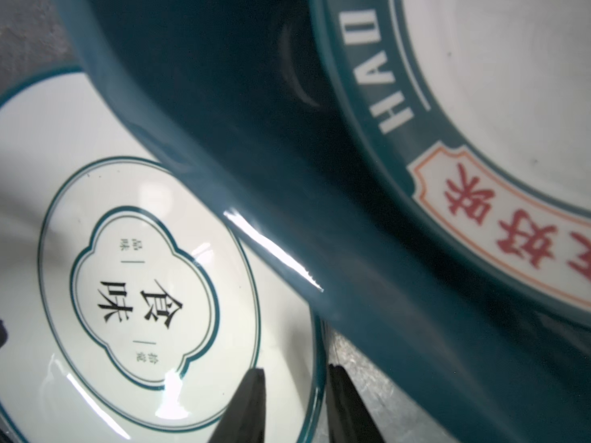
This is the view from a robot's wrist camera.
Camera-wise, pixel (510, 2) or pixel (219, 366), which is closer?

pixel (510, 2)

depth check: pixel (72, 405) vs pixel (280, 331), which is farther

pixel (72, 405)

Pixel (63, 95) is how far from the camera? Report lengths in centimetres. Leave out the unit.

12.5

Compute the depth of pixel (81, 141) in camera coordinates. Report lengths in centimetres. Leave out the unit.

12.5

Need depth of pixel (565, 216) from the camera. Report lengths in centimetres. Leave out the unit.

7.4

